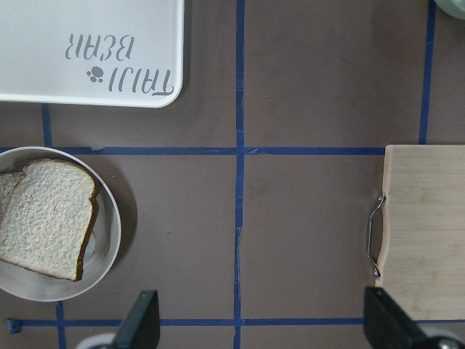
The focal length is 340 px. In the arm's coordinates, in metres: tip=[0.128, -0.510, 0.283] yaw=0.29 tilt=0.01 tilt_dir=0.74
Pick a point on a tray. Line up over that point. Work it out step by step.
Tray: at (104, 52)
Spot straight below the gripper: (241, 200)
Offset right in the picture ~ -0.167 m
Offset up in the picture ~ 0.188 m
Picture right, in the arm's axes = (cos(yaw), sin(yaw)) = (cos(0.29), sin(0.29)) = (0.958, 0.286)
Picture up, in the arm's axes = (-sin(yaw), cos(yaw)) = (-0.286, 0.958)
Move = offset right * picture right + offset up * picture up = -0.167 * (0.958, 0.286) + 0.188 * (-0.286, 0.958) = (-0.214, 0.132) m
Target = tip + move = (0.128, -0.510) + (-0.214, 0.132) = (-0.086, -0.378) m
Distance to move = sqrt((-0.214)**2 + 0.132**2) = 0.251 m
Lined up before moving (within 0.02 m)? 0.251 >= 0.02, so no
